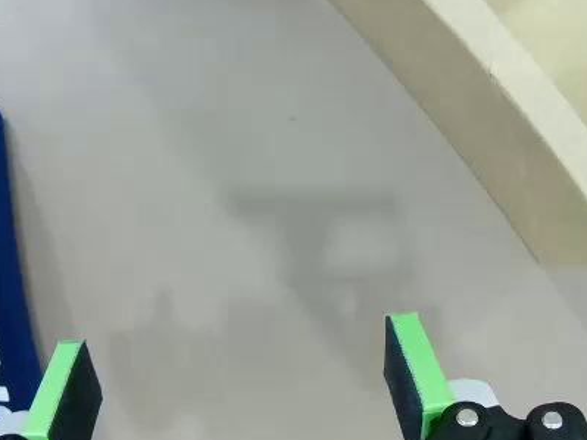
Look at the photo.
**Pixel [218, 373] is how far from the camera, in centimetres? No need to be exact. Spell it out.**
Twenty-five centimetres

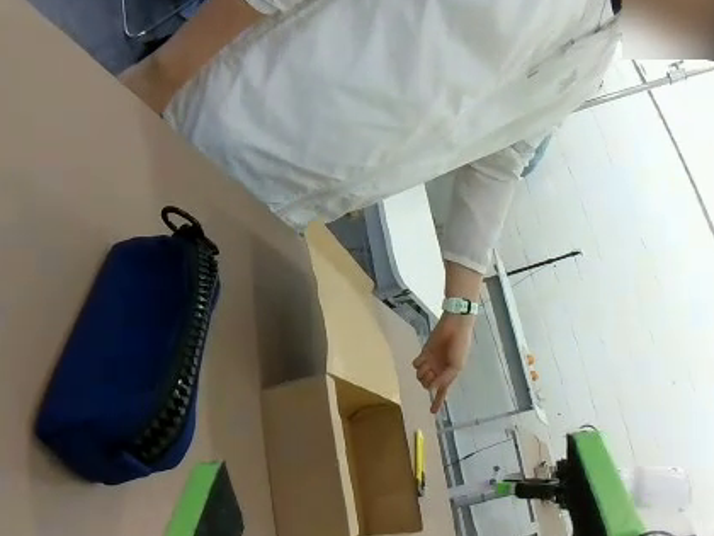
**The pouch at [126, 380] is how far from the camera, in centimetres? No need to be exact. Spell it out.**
Thirty-nine centimetres

